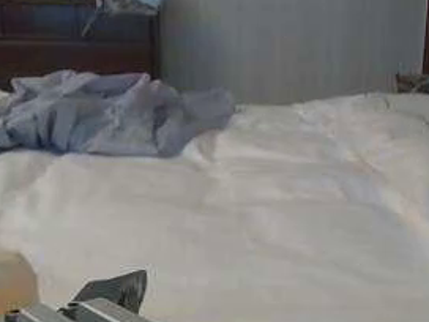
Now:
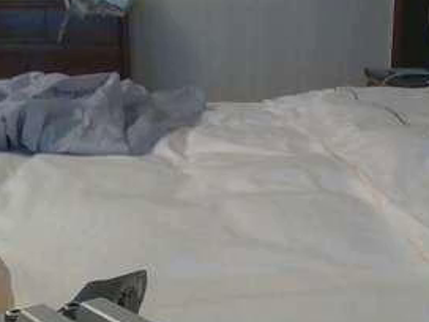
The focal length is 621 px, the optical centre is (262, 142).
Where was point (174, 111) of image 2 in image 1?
[203, 113]
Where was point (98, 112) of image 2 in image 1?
[128, 113]
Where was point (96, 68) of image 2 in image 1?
[128, 68]
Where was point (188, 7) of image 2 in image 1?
[219, 7]
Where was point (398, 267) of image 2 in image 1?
[428, 284]
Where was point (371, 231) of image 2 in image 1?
[401, 244]
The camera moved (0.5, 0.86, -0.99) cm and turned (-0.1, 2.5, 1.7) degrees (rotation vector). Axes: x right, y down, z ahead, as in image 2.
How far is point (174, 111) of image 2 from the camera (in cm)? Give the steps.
Same point in image 1: (203, 113)
Lens distortion: small
Without the rotation = (203, 113) rotated by (0.1, -2.5, -1.7) degrees = (175, 114)
Parallax in y = 114 - 111 = 3 px, too small to triangulate
Estimated depth: about 149.2 cm
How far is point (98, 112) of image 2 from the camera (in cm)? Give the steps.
Same point in image 1: (128, 113)
Lens distortion: small
Without the rotation = (128, 113) rotated by (0.1, -2.5, -1.7) degrees = (99, 116)
Parallax in y = 116 - 112 = 4 px, too small to triangulate
Estimated depth: about 121.3 cm
